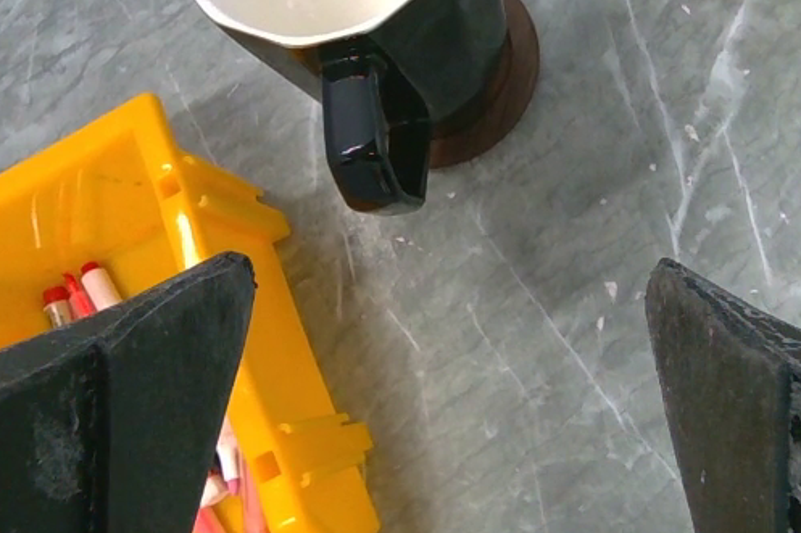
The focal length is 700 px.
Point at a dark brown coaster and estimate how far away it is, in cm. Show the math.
Position in the image: (506, 99)
Edge pixels: (460, 162), (530, 16)
Apparent span = sqrt((530 - 460)**2 + (162 - 16)**2) = 162 px
Actual span ~ 6.7 cm
Distance from the camera = focal length * actual span / apparent span = 700 * 6.7 / 162 = 29.0 cm
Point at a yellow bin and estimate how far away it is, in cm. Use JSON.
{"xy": [112, 200], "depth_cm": 25.3}
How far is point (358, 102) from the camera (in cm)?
17.6
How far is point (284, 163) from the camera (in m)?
0.294
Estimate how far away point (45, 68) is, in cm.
33.0
